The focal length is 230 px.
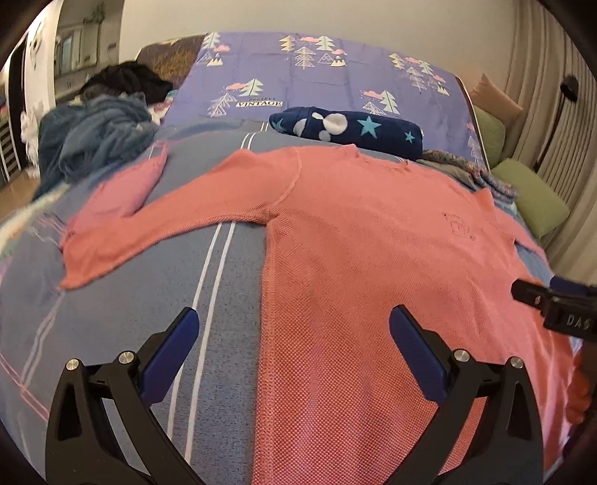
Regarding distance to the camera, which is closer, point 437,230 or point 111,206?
point 437,230

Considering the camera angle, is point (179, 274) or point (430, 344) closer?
point (430, 344)

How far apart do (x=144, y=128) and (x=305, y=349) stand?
76.8 centimetres

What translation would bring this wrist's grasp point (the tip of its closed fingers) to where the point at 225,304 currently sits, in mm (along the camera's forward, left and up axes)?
(17, 48, -8)

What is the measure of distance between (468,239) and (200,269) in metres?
0.302

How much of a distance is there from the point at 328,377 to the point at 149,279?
16.2cm

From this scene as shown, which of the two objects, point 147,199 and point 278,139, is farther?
point 278,139

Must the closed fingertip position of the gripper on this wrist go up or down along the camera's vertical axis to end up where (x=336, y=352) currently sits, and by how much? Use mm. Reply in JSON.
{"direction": "down", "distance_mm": 31}

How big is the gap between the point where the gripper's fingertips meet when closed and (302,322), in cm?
1.6

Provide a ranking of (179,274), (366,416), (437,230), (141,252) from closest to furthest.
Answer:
(366,416) → (179,274) → (141,252) → (437,230)

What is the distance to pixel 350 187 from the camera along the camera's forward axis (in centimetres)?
27.2

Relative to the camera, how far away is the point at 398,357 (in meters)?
0.124

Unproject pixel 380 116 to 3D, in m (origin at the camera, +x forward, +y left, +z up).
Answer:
(0.457, -0.198, 0.294)

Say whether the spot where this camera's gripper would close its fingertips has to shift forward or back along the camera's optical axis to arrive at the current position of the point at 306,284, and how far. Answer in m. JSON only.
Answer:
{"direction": "forward", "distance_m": 0.026}

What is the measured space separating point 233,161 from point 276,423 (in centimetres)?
29.6

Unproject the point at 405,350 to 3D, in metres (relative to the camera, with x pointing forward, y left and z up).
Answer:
(0.088, -0.050, -0.049)

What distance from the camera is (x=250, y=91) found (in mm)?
766

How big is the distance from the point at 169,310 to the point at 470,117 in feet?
4.781

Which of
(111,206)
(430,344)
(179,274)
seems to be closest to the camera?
(430,344)

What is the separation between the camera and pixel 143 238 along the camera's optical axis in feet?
0.721

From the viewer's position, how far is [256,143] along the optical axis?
38.5 centimetres

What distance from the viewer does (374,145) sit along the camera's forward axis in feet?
1.489

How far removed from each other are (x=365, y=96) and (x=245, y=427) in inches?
40.92

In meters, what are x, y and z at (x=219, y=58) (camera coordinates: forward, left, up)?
(0.809, 0.376, 0.895)

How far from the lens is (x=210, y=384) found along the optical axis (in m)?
0.107

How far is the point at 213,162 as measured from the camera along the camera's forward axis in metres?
0.344

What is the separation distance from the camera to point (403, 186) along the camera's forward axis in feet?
0.994
